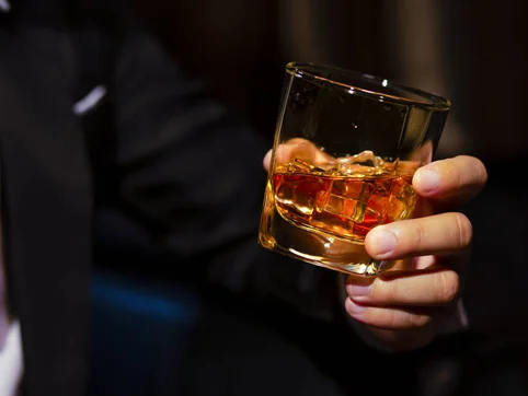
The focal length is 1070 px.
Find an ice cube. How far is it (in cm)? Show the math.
Position in the image: (345, 199)
Opposite edges: (316, 202), (369, 196)
Size in the image = √((369 − 316)² + (202 − 196)²) = 53 px
Actual size ≈ 2.6 cm
Depth = focal length × actual size / size in the image = 1070 × 2.6 / 53 = 52.5 cm
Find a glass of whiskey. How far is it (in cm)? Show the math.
Position in the image: (344, 163)
Opposite edges: (302, 259), (383, 80)
Size in the image = √((383 − 302)² + (259 − 80)²) = 196 px
Actual size ≈ 9.6 cm
Depth = focal length × actual size / size in the image = 1070 × 9.6 / 196 = 52.4 cm
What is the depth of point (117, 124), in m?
0.79
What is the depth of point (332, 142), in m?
0.54
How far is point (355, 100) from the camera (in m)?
0.51
